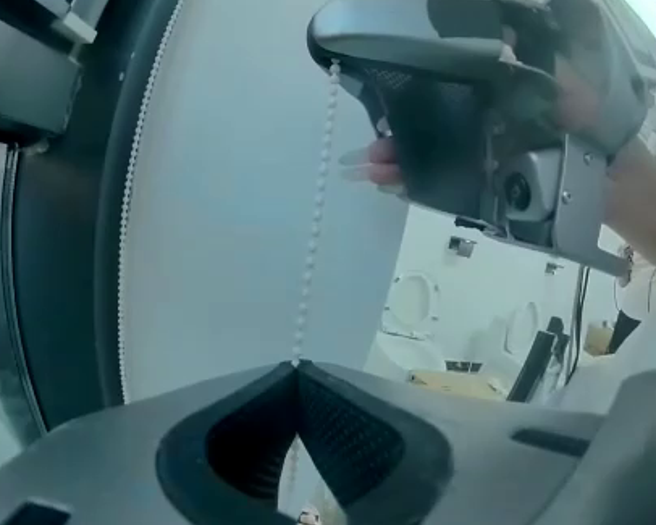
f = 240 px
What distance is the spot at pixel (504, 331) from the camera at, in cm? 184.7 centimeters.
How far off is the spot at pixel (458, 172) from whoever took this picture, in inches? 4.4 inches.
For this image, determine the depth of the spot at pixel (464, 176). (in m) 0.112 meters.
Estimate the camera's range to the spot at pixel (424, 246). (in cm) 174.3 centimeters.
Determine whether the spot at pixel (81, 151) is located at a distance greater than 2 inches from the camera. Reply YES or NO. YES.
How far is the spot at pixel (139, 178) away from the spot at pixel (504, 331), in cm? 244.9 centimeters.
